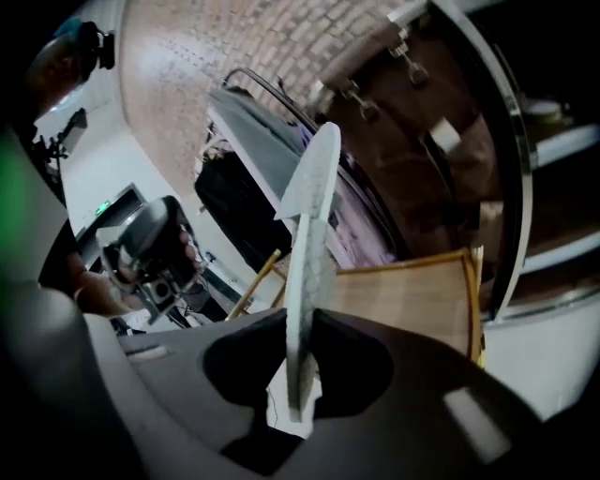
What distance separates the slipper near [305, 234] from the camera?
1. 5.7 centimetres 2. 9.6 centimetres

2

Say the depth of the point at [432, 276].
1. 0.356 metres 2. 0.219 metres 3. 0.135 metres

2

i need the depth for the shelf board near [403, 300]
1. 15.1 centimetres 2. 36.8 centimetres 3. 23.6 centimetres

3

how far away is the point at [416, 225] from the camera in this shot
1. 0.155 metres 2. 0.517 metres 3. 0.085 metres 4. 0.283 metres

4

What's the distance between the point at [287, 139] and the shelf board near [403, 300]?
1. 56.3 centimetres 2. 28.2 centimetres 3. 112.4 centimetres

1

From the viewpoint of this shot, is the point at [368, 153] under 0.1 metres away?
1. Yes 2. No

2

